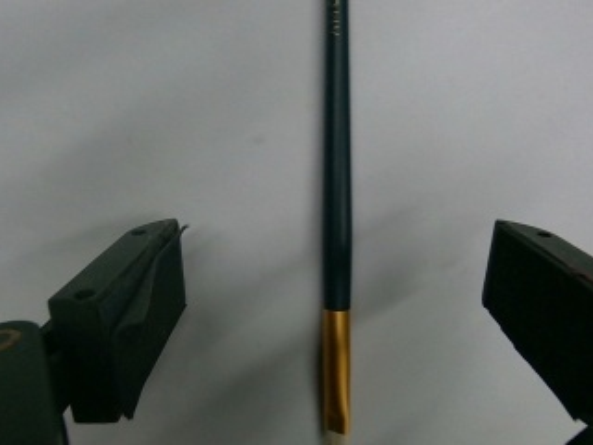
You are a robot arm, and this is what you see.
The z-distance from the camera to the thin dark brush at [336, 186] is 10.9 cm.
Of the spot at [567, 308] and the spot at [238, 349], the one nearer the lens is the spot at [567, 308].
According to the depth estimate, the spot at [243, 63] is 10.4 cm from the camera.
